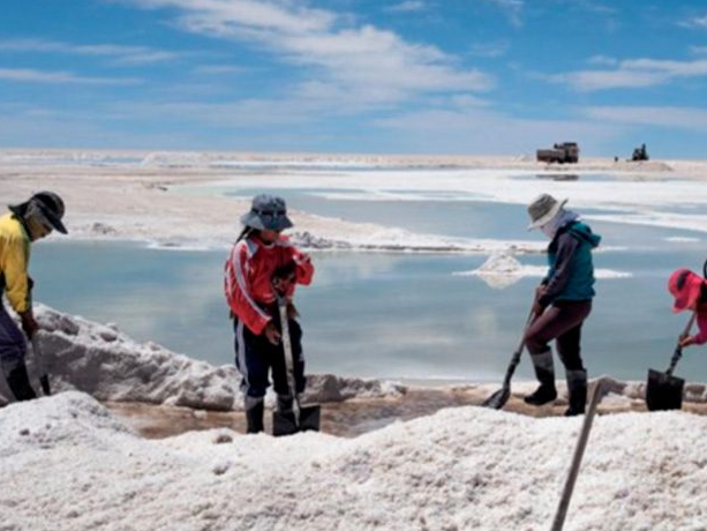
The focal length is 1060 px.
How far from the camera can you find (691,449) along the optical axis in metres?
4.07

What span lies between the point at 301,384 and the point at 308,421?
24 cm

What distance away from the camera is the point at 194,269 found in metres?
13.1

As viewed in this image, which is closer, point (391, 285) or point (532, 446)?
point (532, 446)

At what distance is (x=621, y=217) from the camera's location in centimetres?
2122

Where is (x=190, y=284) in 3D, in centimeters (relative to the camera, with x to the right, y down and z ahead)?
(-175, 20, 1181)

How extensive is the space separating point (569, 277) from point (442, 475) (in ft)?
6.71

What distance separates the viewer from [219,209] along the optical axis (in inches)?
875

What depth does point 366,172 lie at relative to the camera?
53341mm

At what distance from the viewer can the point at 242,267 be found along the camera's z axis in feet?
18.3

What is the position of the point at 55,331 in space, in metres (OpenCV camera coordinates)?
(-1.93, 0.43, 7.21)

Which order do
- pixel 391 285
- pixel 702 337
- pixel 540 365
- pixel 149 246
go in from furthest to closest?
pixel 149 246 → pixel 391 285 → pixel 540 365 → pixel 702 337

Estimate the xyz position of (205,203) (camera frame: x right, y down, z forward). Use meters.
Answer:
(-3.21, -1.36, 23.77)

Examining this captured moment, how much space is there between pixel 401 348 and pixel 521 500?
14.6 ft

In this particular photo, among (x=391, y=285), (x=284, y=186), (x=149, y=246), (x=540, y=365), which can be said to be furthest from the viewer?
(x=284, y=186)

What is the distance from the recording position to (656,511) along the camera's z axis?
3816 mm

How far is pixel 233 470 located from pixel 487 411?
1.11 m

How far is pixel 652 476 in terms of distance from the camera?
397 cm

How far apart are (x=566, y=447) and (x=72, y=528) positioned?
191cm

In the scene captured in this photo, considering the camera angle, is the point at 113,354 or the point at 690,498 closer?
the point at 690,498

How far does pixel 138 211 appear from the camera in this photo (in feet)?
70.3

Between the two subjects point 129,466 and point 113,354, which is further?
point 113,354

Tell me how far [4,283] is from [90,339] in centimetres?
144
